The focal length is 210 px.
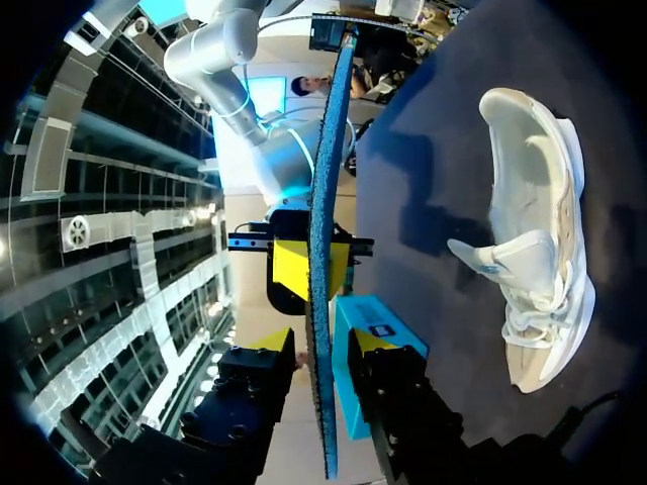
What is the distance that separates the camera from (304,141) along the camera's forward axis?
31.7cm

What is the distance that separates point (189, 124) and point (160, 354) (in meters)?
6.02

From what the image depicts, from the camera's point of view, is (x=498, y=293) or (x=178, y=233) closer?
(x=498, y=293)

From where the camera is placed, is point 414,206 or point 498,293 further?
point 414,206

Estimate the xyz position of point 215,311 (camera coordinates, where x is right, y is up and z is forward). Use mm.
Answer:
(-3622, -2196, 6439)

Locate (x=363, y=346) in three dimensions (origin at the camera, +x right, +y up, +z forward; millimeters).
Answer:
(19, -44, 88)

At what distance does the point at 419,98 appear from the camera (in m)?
0.37

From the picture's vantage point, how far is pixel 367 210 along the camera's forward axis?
2.699 ft

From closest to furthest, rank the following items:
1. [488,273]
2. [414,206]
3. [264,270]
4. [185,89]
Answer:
[488,273], [414,206], [264,270], [185,89]

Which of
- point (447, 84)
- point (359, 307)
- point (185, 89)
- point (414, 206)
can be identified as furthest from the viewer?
point (185, 89)

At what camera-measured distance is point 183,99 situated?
3809mm

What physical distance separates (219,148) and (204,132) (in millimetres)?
5266

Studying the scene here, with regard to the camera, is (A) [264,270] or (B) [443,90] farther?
(A) [264,270]

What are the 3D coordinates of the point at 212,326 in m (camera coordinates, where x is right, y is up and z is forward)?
(-3.674, -2.676, 6.185)

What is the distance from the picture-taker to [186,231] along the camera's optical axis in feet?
17.05

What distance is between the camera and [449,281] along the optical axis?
0.33 metres

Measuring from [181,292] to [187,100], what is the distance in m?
5.25

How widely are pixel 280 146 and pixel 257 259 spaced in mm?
2330

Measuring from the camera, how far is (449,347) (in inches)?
12.05

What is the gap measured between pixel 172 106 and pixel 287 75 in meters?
4.20

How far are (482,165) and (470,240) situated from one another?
12.1 cm

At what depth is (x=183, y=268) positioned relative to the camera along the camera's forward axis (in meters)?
5.13

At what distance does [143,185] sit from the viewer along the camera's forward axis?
345.5 cm
